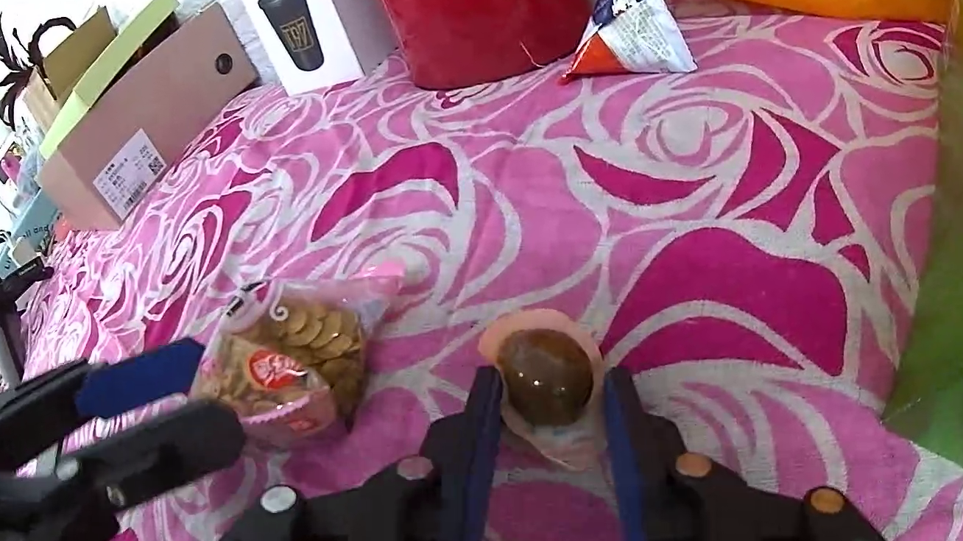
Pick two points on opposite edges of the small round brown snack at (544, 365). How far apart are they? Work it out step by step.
True size ≈ 2.7 cm
Edge pixels: (539, 329), (554, 426)
Size in the image = √((554 − 539)² + (426 − 329)²) = 98 px
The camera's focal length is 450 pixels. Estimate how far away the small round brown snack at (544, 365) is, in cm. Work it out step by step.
Depth = focal length × true size ÷ size in the image = 450 × 2.7 ÷ 98 = 12.4 cm
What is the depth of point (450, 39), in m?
0.235
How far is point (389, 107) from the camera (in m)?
0.247
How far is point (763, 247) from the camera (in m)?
0.136
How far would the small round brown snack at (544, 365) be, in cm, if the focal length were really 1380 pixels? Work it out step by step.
Depth = focal length × true size ÷ size in the image = 1380 × 2.7 ÷ 98 = 38.0 cm
